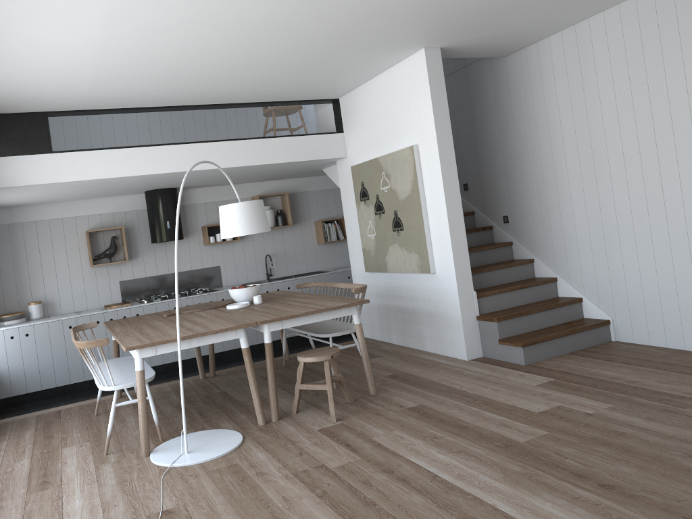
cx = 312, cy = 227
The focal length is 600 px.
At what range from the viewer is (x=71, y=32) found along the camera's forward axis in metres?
3.89

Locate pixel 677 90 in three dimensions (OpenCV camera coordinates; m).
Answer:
(2.78, -1.04, 4.54)

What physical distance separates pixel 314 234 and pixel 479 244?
293 centimetres

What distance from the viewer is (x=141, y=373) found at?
406cm

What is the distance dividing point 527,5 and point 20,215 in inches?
240

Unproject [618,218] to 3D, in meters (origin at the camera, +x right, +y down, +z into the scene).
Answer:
(2.65, -0.08, 5.15)

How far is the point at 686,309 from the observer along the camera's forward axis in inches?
185

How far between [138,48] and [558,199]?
4.02m

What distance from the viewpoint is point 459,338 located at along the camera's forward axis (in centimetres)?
543

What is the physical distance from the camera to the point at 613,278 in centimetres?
527

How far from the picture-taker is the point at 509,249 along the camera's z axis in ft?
20.8

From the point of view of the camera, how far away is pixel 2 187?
219 inches

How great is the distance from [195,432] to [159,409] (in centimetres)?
98

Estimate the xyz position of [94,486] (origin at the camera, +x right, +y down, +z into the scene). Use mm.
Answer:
(-1307, 1566, 3604)

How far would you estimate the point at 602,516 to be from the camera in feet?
8.17

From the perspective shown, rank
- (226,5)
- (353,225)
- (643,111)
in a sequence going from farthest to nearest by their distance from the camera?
1. (353,225)
2. (643,111)
3. (226,5)

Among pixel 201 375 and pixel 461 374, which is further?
pixel 201 375

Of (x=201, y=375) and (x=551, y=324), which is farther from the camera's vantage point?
(x=201, y=375)

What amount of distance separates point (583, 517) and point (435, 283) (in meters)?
3.24

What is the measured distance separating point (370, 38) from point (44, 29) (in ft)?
8.08

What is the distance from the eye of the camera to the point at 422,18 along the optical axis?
4577mm

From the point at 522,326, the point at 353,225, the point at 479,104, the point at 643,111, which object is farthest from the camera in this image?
the point at 353,225

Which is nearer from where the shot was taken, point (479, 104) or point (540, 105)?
point (540, 105)
